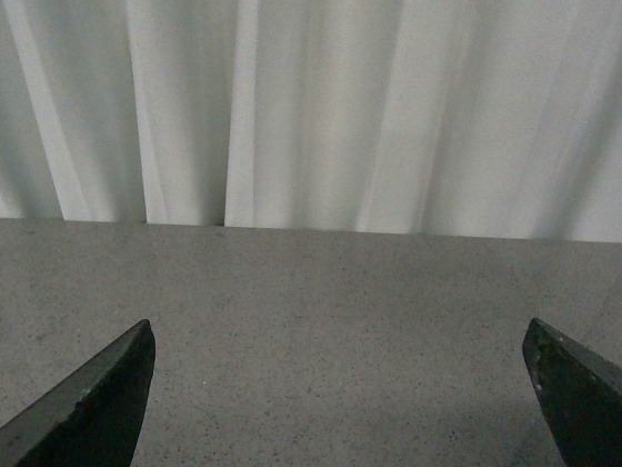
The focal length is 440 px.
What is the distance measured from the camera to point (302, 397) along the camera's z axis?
0.418 metres

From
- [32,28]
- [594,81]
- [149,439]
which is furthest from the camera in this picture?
[594,81]

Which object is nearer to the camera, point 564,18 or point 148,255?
point 564,18

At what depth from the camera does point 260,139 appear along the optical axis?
623mm

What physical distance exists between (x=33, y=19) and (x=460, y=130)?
563mm

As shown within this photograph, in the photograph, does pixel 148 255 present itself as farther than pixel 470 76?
Yes

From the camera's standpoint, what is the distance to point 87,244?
64.8cm

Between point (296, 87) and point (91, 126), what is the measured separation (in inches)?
11.93

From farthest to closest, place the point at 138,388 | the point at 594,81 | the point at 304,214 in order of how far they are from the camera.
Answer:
the point at 304,214
the point at 594,81
the point at 138,388

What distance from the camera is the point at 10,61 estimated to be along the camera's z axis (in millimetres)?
585

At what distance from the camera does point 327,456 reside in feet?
1.200

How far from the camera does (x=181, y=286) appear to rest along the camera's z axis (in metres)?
0.566

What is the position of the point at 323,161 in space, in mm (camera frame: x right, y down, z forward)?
(19, -107, 669)

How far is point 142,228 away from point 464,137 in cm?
50.3

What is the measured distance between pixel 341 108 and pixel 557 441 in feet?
1.884

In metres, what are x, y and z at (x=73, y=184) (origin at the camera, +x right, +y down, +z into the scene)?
(-0.363, -0.076, 0.663)

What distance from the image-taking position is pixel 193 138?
25.08 inches

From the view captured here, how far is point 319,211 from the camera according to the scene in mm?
717

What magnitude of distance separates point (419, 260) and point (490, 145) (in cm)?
18.7

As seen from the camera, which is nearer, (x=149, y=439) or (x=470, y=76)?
(x=149, y=439)

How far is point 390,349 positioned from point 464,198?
299 mm

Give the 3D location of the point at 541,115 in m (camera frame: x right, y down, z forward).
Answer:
(0.302, -0.155, 0.593)

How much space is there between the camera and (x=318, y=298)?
558mm
